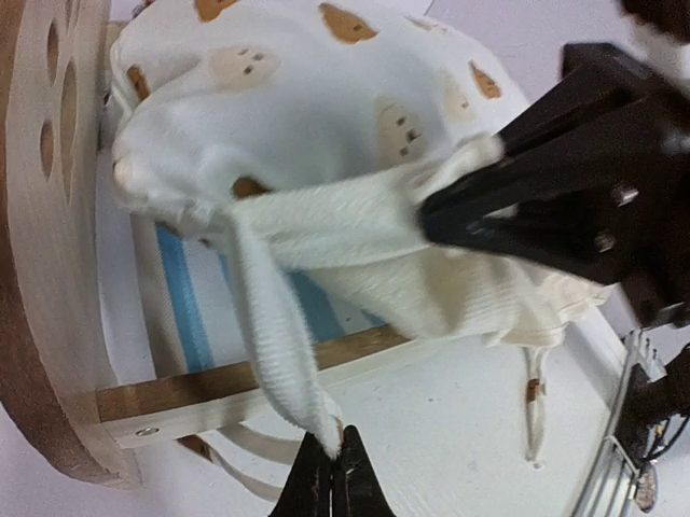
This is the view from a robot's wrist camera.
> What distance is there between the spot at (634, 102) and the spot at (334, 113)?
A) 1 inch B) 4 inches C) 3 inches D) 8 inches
B) 4 inches
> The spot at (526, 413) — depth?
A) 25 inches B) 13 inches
B) 13 inches
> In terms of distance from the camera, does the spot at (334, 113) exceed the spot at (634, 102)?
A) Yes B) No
A) Yes
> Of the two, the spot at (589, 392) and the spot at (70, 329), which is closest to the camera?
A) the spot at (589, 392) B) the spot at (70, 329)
B) the spot at (70, 329)
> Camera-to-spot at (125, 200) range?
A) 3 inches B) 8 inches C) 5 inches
C) 5 inches
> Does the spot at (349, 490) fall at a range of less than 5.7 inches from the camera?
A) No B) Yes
B) Yes
